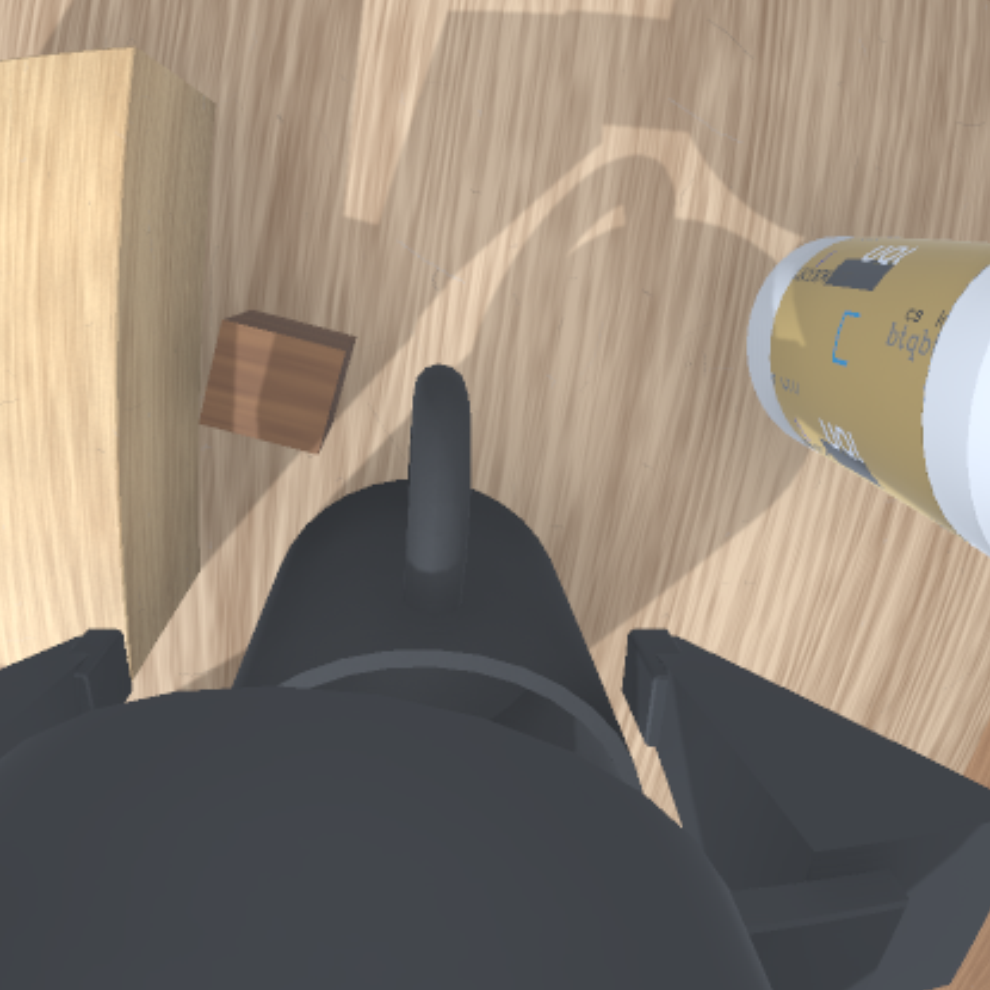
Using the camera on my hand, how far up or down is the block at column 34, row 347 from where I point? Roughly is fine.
Up: 2 inches.
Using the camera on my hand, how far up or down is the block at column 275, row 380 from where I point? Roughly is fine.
Up: 2 inches.
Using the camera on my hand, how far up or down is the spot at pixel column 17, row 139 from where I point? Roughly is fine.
Up: 4 inches.
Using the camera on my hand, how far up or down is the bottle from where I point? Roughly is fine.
Up: 2 inches.
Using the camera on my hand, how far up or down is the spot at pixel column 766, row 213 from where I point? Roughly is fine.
Up: 3 inches.
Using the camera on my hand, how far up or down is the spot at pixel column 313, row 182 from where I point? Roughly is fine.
Up: 4 inches.
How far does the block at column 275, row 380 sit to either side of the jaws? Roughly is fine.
Left: 1 inch.
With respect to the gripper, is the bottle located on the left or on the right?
Right.
